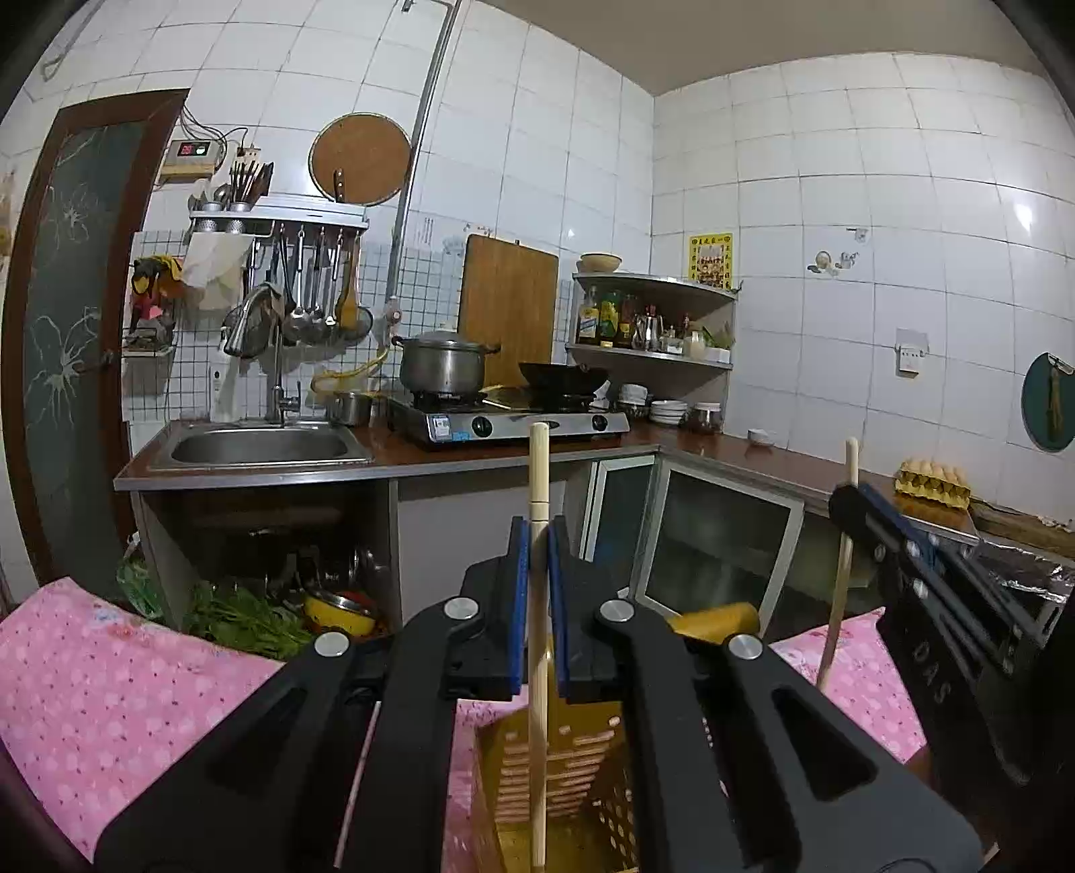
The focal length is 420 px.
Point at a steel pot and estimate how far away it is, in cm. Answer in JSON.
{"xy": [442, 362], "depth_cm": 108.9}
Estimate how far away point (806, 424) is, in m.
1.45
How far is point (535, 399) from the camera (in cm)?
139.8
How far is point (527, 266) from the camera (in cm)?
158.3
